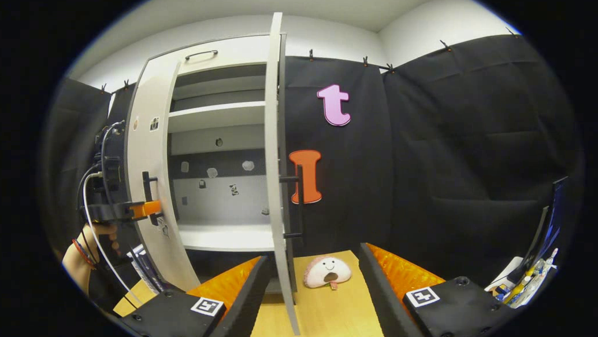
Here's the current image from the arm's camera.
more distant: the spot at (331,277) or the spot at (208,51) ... the spot at (331,277)
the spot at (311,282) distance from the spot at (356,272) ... 99 mm
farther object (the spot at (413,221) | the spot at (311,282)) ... the spot at (413,221)
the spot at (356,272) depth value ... 291 mm
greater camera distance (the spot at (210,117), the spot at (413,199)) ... the spot at (413,199)
